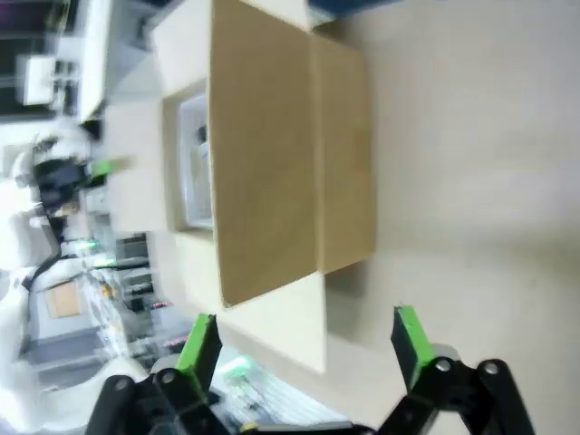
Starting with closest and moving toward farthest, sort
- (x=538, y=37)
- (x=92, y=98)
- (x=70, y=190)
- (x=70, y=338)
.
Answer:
(x=538, y=37) → (x=70, y=190) → (x=92, y=98) → (x=70, y=338)

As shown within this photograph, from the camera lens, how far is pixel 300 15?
0.283 m

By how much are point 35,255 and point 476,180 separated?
2.404ft

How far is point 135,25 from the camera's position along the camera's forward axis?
1922 mm

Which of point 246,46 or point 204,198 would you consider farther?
point 204,198

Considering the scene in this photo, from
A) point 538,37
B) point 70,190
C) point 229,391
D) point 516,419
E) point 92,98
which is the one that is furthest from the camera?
point 92,98

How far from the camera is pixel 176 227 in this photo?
569mm

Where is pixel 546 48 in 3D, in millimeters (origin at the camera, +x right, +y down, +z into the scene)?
(247, -171, 209)

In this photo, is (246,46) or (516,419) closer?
(516,419)

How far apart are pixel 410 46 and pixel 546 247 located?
0.847 ft

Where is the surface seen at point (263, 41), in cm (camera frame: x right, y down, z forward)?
(-2.3, -15.2, 24.0)

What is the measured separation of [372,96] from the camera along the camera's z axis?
14.15 inches

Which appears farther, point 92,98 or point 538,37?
point 92,98

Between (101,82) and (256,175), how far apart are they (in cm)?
138.6

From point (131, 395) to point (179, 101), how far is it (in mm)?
556

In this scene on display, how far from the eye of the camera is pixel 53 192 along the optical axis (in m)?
0.473

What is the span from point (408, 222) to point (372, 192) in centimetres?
5.7

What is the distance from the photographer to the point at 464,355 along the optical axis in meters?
0.318

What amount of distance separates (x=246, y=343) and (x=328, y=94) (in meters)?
0.518

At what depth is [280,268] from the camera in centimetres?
28.5

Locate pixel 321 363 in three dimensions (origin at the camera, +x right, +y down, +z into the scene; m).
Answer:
(0.036, 0.160, 0.356)

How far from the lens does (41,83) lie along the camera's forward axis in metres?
2.964

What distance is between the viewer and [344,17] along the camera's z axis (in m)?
0.364
